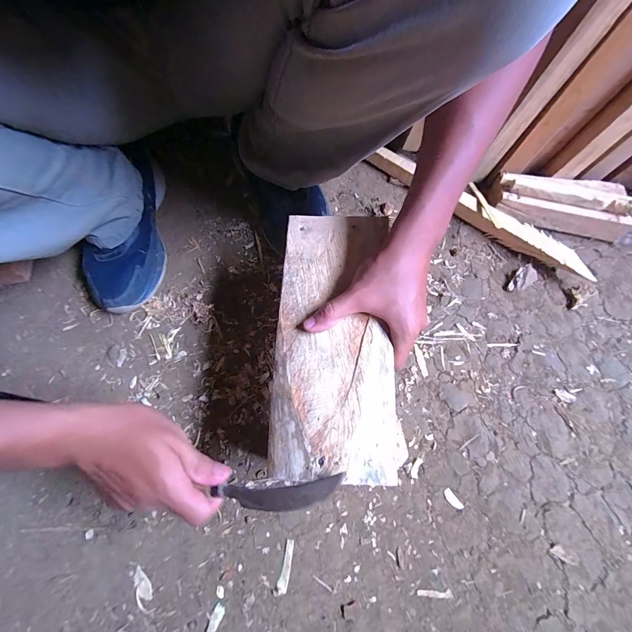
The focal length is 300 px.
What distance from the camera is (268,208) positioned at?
47.5 cm

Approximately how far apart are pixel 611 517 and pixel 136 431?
52.3 cm

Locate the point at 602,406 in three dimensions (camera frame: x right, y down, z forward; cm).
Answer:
(37.1, 11.6, 41.5)

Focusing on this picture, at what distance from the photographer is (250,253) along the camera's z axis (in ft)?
1.614

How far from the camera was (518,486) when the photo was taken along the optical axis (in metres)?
0.379

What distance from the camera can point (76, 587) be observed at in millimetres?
333

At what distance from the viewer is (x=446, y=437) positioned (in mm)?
396

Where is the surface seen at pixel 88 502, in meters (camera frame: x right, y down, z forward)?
(-0.272, 0.221, 0.357)

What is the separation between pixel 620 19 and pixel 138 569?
0.833 meters

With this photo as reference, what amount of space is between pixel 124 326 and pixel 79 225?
0.162 metres

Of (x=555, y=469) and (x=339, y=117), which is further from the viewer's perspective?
(x=555, y=469)

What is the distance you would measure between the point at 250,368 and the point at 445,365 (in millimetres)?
270

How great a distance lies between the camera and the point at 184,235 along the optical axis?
50.0cm

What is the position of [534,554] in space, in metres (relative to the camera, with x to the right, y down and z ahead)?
(0.243, 0.266, 0.358)

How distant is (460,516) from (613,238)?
1.645 feet

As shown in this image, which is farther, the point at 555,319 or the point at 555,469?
the point at 555,319

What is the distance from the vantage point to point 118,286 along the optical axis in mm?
414

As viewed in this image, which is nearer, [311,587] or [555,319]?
[311,587]

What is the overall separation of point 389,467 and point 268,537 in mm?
190

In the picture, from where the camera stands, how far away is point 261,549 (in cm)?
34.9

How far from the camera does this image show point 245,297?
46.0 cm

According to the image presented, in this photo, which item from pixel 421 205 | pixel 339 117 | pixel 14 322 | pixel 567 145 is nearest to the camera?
pixel 339 117

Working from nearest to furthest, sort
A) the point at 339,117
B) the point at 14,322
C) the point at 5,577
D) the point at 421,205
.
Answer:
the point at 339,117
the point at 421,205
the point at 5,577
the point at 14,322
